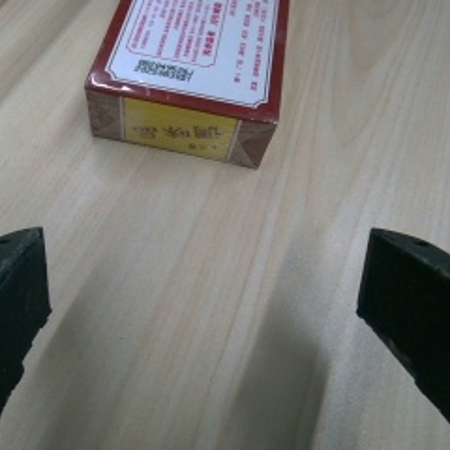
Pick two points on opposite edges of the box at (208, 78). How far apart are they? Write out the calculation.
Physical size ~ 5.8 cm
Edges: (92, 69), (281, 85)
Size in the image = sqrt((281 - 92)**2 + (85 - 69)**2) = 190 px
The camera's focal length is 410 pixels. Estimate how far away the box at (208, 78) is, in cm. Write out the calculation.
Distance = focal length * physical size / size in the image = 410 * 5.8 / 190 = 12.5 cm
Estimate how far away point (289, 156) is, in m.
0.144
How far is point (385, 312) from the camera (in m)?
0.085
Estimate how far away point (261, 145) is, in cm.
13.0
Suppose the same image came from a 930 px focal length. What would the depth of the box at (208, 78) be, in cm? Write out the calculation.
Distance = focal length * physical size / size in the image = 930 * 5.8 / 190 = 28.4 cm
